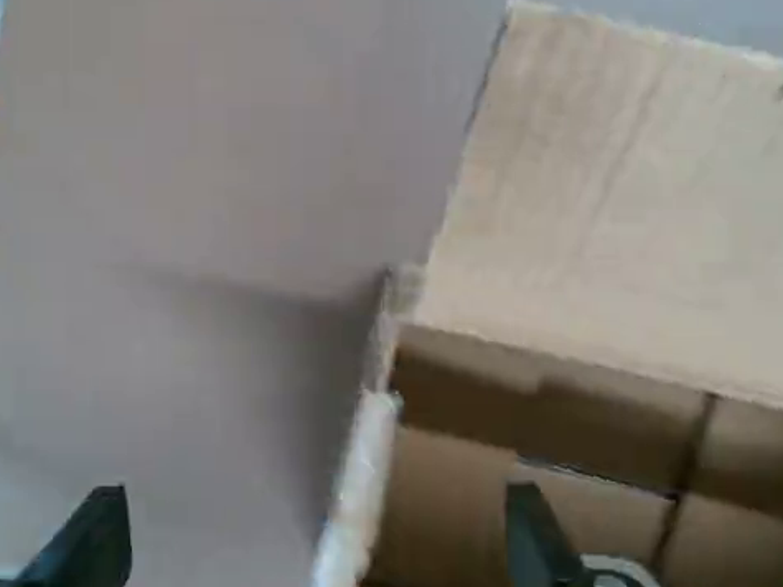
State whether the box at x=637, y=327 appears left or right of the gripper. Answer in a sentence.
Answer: Relative to the end effector, the box falls on the right.
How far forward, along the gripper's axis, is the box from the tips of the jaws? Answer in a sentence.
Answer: The remaining forward travel before the fingers are even with the box is 7.7 centimetres.
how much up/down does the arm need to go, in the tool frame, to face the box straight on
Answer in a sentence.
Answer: From the hand camera's perspective, the box is offset from the gripper centerline by 2.4 centimetres up.
